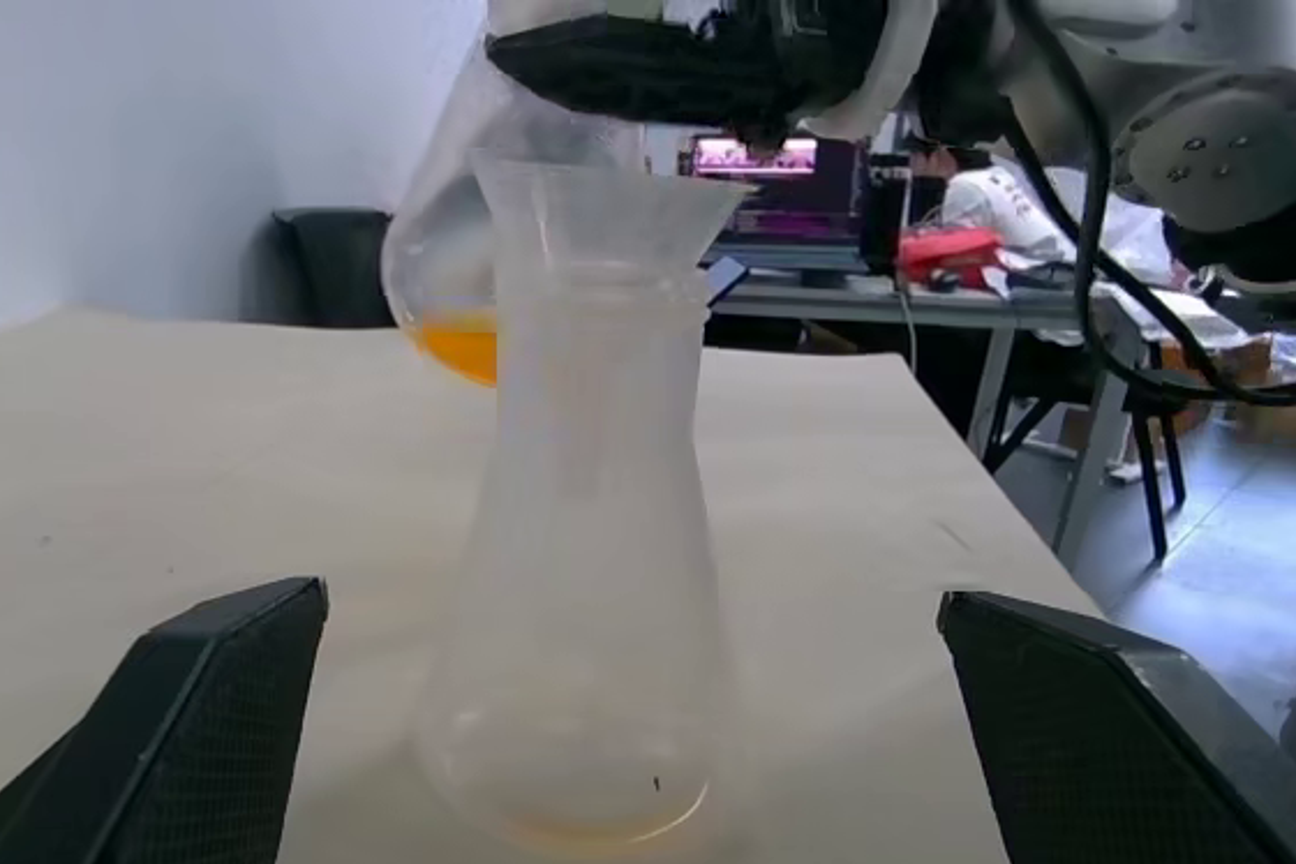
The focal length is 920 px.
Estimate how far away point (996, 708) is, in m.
0.091
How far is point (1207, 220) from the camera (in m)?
0.271
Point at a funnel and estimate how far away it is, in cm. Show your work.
Location: (562, 218)
Edges: (491, 209), (713, 236)
Apparent span = sqrt((713 - 491)**2 + (236 - 209)**2) = 224 px
Actual span ~ 4.1 cm
Distance = focal length * actual span / apparent span = 920 * 4.1 / 224 = 16.8 cm
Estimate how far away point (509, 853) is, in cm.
20.4
